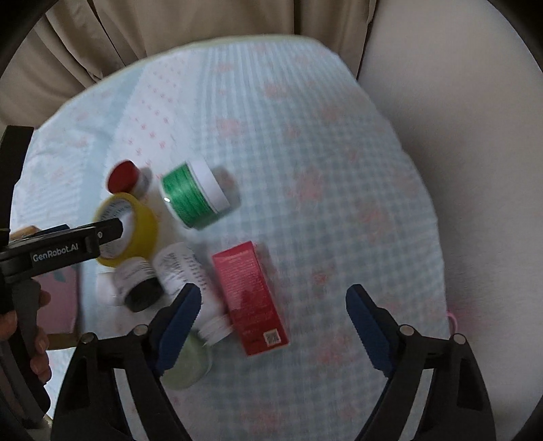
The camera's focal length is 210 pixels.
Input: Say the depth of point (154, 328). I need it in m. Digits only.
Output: 0.07
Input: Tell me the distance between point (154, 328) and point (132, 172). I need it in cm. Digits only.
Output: 23
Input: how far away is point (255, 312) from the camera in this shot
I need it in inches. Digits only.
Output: 7
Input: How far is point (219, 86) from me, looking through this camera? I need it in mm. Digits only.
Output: 303
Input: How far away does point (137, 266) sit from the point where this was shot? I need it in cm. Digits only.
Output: 18
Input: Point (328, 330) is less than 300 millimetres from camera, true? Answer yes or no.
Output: Yes.
